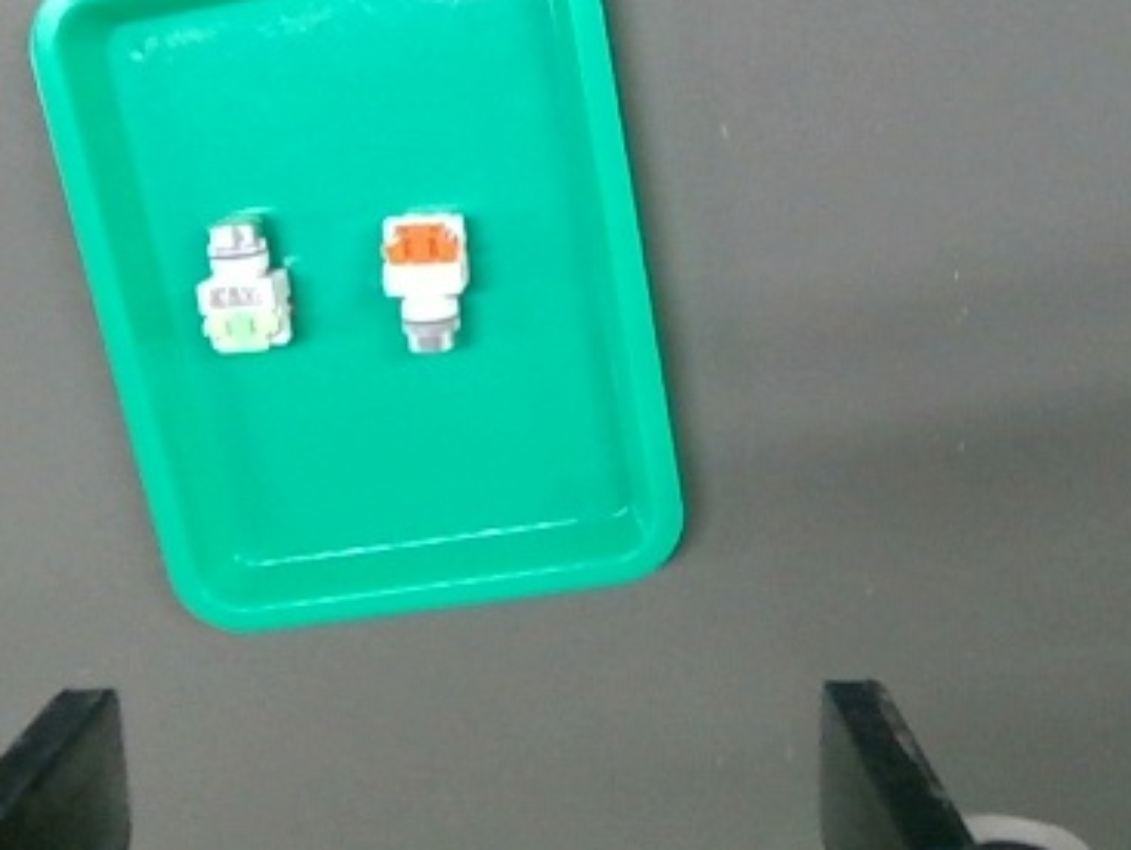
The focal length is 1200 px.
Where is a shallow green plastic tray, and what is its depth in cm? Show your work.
Location: (341, 75)
Endpoints: (100, 320), (635, 223)
Size in the image = √((635 - 100)² + (320 - 223)²) = 544 px
Real size ≈ 26.8 cm
Depth = focal length · real size / size in the image = 1200 · 26.8 / 544 = 59.1 cm
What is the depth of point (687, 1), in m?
0.56
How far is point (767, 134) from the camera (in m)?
0.57
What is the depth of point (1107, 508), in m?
0.60
